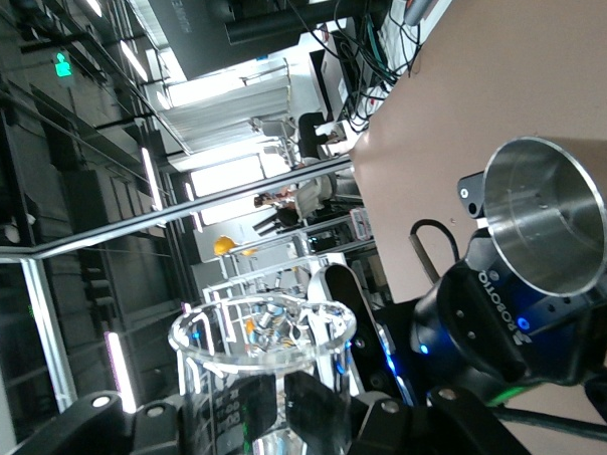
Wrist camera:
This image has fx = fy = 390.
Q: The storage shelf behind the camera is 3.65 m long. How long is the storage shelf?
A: 3.65 m
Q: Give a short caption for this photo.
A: Robot grippers and cups in a lab
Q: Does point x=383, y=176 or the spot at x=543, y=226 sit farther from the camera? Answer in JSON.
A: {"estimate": "point x=383, y=176"}
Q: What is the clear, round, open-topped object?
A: A glass beaker
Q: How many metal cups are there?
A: One
